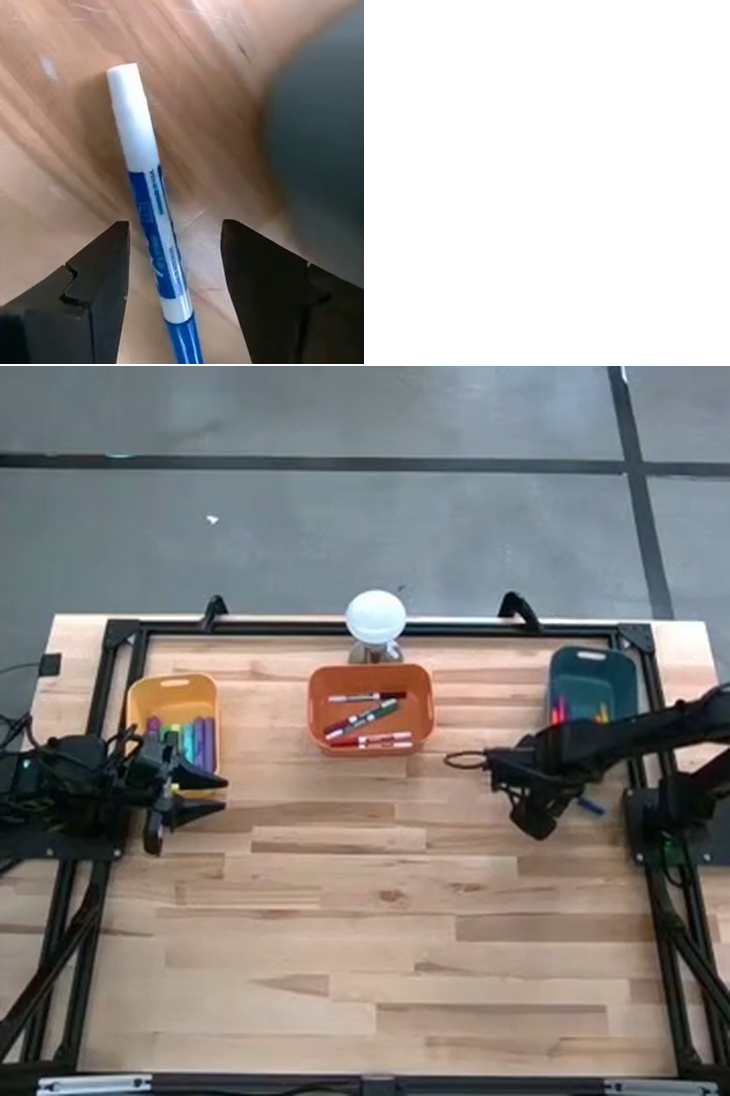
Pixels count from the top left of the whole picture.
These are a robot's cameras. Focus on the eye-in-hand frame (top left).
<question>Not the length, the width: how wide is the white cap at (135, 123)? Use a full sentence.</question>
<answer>To fit around the white cap at (135, 123), the fingers should spread 0.011m.</answer>
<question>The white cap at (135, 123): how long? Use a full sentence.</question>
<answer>A ruler laid along the white cap at (135, 123) would read about 0.032m.</answer>
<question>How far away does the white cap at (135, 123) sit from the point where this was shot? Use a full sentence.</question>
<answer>In this image, the depth of the white cap at (135, 123) is roughly 0.103m.</answer>
